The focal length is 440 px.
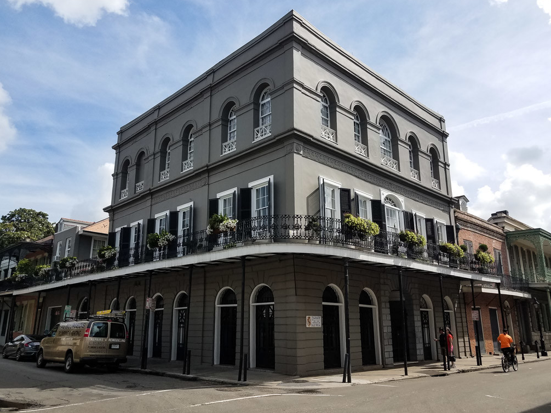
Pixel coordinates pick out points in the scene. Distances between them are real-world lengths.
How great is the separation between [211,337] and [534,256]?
25.1 metres

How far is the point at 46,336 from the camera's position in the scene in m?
16.7

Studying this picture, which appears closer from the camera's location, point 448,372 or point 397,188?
point 448,372

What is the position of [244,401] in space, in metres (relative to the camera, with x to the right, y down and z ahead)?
(-0.63, 3.98, 9.02)

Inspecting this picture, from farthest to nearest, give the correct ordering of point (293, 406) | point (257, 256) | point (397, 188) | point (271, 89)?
point (397, 188) > point (271, 89) > point (257, 256) > point (293, 406)

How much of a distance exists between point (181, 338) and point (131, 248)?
4359 mm

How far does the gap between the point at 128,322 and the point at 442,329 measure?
1386 cm

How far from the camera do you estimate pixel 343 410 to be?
7.78m

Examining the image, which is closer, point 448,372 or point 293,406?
point 293,406

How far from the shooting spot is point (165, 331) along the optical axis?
18153 mm

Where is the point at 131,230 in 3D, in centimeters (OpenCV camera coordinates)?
(-717, 118, 2199)

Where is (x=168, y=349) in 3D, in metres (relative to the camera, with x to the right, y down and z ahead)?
(-4.33, 5.78, 17.81)

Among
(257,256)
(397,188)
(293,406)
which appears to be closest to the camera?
(293,406)

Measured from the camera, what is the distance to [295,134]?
14756mm

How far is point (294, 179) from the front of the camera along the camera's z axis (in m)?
14.5

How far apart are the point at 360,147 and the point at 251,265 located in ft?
22.0

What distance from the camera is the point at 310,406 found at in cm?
826

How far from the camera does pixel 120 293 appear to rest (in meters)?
21.3

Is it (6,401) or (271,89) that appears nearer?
(6,401)

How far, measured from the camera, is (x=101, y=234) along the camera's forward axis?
1157 inches

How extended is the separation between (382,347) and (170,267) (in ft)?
26.8

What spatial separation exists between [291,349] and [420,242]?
6.89 m

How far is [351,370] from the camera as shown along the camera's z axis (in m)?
14.4
